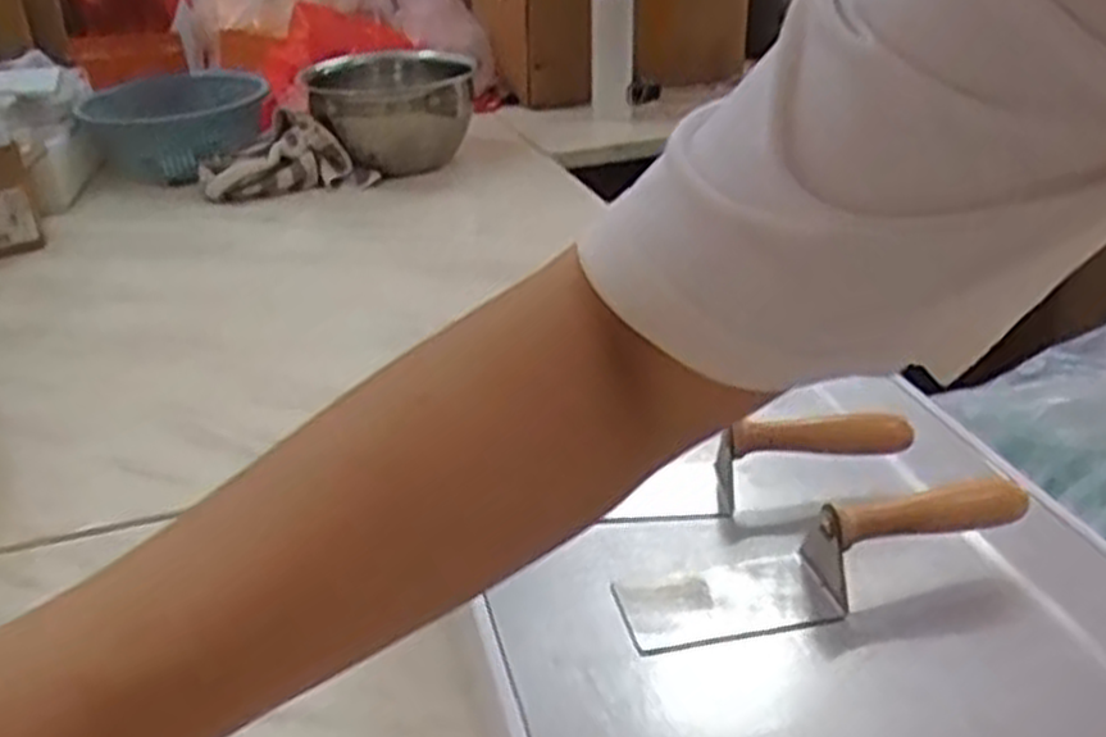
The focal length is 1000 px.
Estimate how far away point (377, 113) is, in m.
1.568
